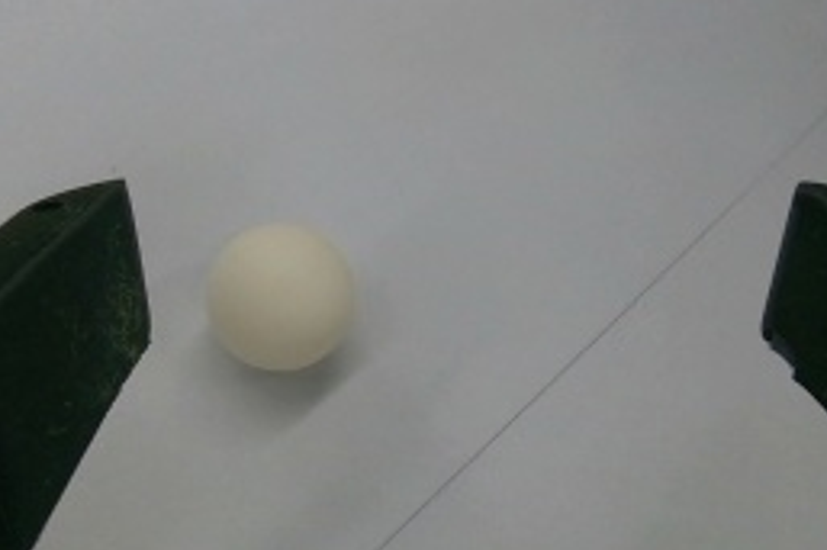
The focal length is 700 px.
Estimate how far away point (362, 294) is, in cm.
21.8
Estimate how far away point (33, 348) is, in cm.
7.1
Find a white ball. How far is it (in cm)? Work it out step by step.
Pixel: (281, 281)
Edges: (210, 297), (352, 297)
Size in pixels = 352 - 210 = 142 px
Actual size ~ 3.6 cm
Distance from the camera = focal length * actual size / size in pixels = 700 * 3.6 / 142 = 17.7 cm
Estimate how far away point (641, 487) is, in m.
0.201
